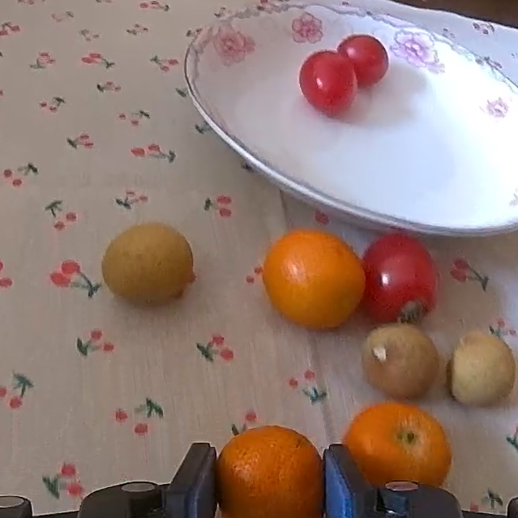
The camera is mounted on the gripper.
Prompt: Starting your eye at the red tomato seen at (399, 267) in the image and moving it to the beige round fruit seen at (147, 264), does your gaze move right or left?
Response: Left.

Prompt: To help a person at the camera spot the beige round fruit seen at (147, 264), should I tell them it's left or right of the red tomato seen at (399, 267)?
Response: Left.

